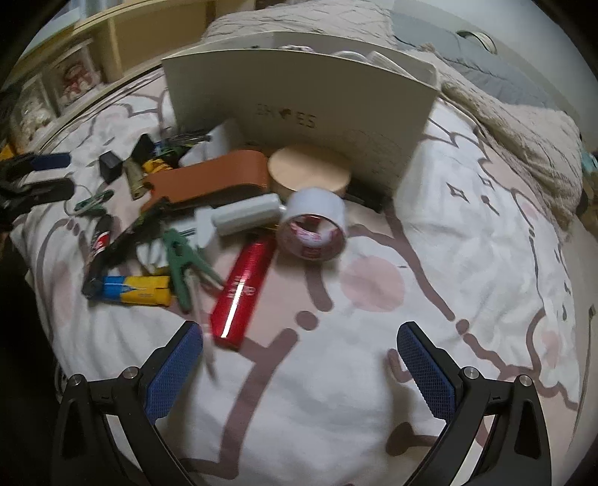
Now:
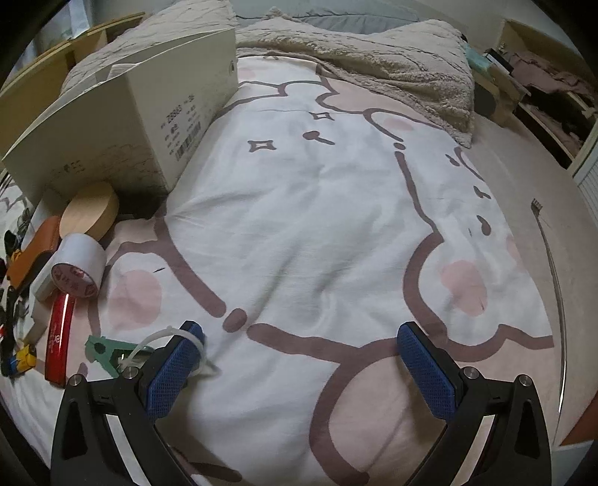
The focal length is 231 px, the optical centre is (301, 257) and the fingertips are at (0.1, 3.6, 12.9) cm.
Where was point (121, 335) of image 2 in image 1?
[358, 314]
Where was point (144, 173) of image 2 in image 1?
[384, 171]
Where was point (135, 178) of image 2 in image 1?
[370, 169]
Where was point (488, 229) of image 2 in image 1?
[565, 316]
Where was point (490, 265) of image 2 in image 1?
[562, 341]
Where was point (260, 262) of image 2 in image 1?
[473, 291]
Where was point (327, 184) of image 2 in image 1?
[496, 247]
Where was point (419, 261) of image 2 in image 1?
[535, 323]
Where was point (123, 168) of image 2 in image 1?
[367, 154]
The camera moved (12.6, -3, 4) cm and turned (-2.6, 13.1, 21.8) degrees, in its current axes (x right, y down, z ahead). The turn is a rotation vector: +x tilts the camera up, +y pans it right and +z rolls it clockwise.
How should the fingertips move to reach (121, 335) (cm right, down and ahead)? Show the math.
In image 1: (358, 314)
Lens distortion: too large to triangulate
Depth ≈ 10.6 cm
Right of the camera ≈ -11.2 cm
Down from the camera ≈ 4.9 cm
Offset = (right, down, depth) - fingertips = (-11.2, 4.9, 10.6) - (0.1, 3.6, 12.9) = (-11.3, 1.3, -2.3) cm
Would the fingertips close on that exact spot? no
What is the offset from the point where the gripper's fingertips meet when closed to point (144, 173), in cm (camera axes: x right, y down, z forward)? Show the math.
In image 1: (384, 171)
Lens distortion: too large to triangulate
Depth ≈ 14.8 cm
Right of the camera ≈ -12.9 cm
Down from the camera ≈ -6.9 cm
Offset = (right, down, depth) - fingertips = (-12.9, -6.9, 14.8) - (0.1, 3.6, 12.9) = (-13.0, -10.5, 1.9) cm
Would the fingertips close on that exact spot? no
